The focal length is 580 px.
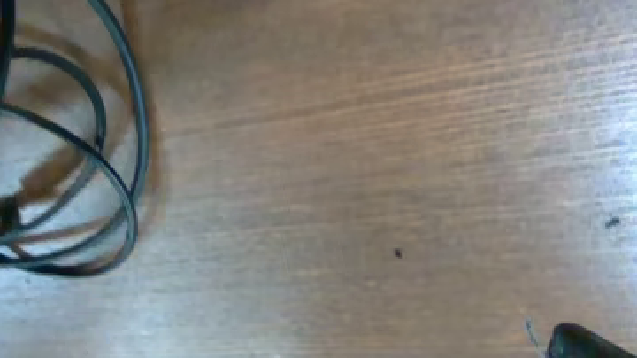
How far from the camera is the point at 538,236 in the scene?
0.639ft

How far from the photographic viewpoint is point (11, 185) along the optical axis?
222 millimetres

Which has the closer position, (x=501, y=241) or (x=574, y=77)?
(x=574, y=77)

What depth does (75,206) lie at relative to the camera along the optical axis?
222 mm

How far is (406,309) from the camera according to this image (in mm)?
220

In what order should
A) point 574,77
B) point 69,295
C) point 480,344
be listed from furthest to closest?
1. point 69,295
2. point 480,344
3. point 574,77

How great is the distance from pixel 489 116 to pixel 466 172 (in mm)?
21

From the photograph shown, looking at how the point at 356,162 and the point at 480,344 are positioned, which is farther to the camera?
the point at 480,344

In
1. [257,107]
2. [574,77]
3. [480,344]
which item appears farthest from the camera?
[480,344]

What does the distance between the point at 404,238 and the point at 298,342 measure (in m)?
0.069

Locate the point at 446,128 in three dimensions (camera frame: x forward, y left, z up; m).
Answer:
(0.181, -0.039, 0.016)

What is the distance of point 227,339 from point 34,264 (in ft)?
0.291

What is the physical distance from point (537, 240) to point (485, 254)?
0.056 ft

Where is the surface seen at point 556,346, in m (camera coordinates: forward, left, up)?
(0.097, -0.038, -0.027)

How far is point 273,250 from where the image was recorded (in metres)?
0.216

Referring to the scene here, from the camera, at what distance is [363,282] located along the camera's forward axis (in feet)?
0.712

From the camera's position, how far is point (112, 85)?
0.192 m

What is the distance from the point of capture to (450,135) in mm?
182

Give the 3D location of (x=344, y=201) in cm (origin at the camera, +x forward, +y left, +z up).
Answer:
(20.0, -0.8, -0.7)

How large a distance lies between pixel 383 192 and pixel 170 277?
96mm

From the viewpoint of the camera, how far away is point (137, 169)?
20.6 cm

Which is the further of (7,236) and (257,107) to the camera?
(7,236)

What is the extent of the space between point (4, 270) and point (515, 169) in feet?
0.707
